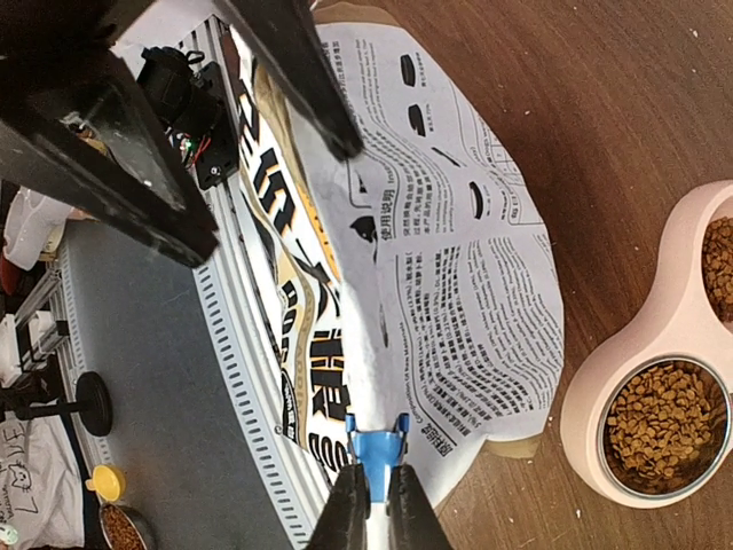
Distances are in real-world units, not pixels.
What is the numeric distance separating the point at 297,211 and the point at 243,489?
39.3 centimetres

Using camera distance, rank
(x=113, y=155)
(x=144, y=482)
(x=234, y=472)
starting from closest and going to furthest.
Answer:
(x=113, y=155)
(x=234, y=472)
(x=144, y=482)

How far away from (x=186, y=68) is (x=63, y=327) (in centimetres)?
53.1

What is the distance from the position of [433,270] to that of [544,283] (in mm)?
78

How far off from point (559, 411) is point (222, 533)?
437mm

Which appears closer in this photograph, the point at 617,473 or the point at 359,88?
the point at 359,88

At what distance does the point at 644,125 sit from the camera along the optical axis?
28.7 centimetres

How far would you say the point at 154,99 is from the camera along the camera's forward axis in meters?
0.341

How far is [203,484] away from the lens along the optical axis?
1.385 ft

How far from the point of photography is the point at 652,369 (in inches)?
9.69

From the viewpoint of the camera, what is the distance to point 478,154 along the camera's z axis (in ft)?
0.641

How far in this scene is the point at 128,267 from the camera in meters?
0.501

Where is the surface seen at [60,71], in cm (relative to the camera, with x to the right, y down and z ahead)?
(-8.5, -5.5, 7.2)

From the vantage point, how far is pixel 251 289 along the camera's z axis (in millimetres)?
417

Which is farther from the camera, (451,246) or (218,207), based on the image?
(218,207)

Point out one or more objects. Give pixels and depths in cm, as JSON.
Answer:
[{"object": "blue clip", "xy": [378, 445], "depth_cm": 9.5}]

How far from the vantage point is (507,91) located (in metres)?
0.337

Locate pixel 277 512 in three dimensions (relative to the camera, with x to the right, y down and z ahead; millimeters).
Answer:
(-109, 277, 382)
